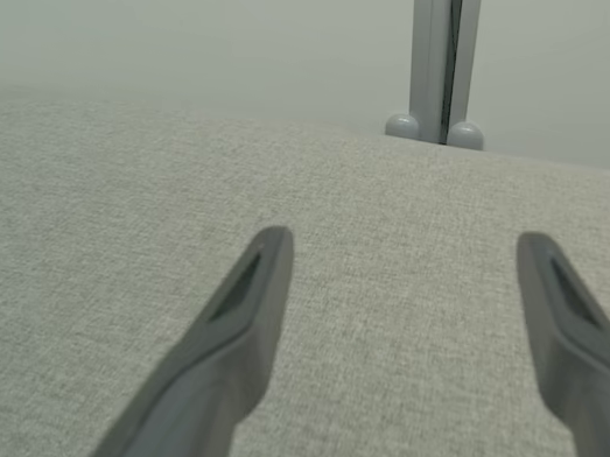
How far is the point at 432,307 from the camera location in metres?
0.204

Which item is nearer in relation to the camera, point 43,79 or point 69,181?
point 69,181

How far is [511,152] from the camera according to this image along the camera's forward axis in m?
0.588

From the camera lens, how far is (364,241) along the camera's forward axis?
0.785 ft

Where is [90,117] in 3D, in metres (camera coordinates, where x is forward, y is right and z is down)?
(0.370, -0.127, -0.068)

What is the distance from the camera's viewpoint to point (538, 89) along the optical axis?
1.774 feet

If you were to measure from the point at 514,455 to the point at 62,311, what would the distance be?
159 mm

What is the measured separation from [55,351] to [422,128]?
1.615ft

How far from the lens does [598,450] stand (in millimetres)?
66

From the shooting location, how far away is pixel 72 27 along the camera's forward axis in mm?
734

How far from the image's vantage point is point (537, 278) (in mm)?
88

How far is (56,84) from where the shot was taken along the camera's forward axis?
80.3 cm

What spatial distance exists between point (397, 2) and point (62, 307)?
1.478ft

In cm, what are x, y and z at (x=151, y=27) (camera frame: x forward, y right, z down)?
(68.8, -17.3, -23.2)

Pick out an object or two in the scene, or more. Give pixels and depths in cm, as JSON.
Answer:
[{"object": "table", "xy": [19, 268], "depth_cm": 23.9}]

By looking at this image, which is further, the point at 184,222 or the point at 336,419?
the point at 184,222

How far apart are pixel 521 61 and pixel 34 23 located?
592mm

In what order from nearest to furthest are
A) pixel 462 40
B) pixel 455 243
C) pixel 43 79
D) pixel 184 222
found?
pixel 455 243 < pixel 184 222 < pixel 462 40 < pixel 43 79
